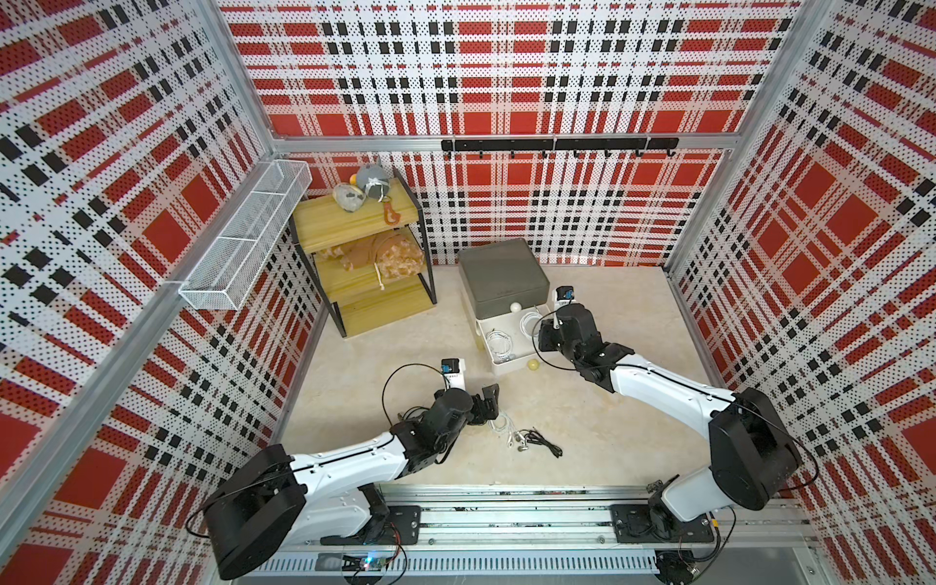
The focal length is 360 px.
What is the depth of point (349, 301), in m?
1.136
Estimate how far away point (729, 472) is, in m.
0.454
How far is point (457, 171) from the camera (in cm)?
100.3
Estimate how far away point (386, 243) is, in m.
0.903
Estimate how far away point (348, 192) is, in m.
0.852
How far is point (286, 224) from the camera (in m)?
0.813
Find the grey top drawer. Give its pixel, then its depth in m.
(500, 276), 0.923 m
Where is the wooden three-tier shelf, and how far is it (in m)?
(371, 259), 0.923 m
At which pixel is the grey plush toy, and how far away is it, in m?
(373, 179), 0.876 m
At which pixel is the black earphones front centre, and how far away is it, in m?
(532, 437), 0.868 m
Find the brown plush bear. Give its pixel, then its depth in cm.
(396, 254), 90.1 cm
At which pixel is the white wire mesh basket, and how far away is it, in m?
(223, 280), 0.695 m
